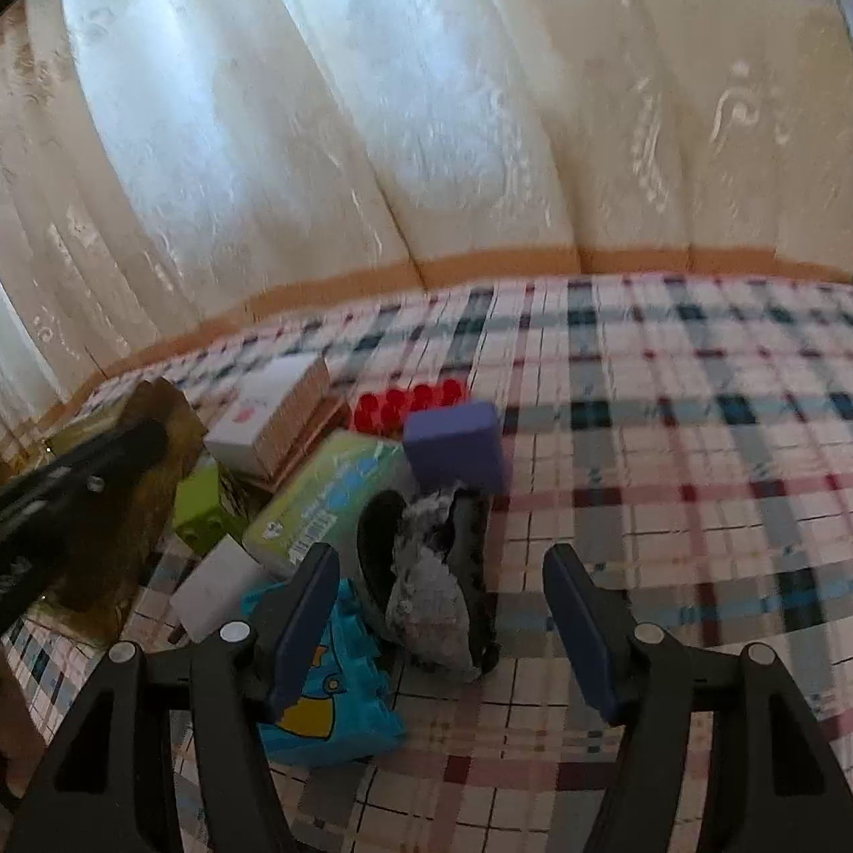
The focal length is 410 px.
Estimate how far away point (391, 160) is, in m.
0.281
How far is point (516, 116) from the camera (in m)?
0.231
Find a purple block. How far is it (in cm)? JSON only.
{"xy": [455, 452], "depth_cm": 16.8}
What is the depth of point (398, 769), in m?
0.104
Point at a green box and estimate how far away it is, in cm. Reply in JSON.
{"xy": [334, 499], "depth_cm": 17.0}
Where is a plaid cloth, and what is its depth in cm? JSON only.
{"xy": [736, 486], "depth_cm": 14.8}
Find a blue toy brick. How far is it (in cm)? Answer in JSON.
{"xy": [341, 706], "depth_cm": 9.9}
